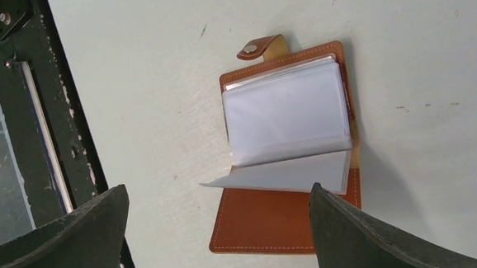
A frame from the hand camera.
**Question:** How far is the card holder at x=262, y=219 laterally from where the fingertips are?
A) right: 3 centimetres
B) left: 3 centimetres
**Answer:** A

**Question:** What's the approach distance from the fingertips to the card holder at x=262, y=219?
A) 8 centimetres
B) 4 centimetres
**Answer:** B

